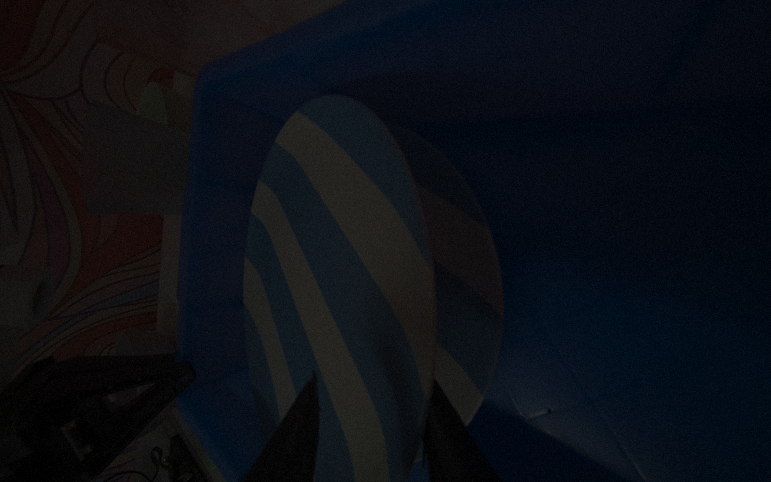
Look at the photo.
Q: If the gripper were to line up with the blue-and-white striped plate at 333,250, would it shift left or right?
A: left
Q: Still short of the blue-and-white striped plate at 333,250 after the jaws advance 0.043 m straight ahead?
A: yes
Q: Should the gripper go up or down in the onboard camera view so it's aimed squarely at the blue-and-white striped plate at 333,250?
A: up
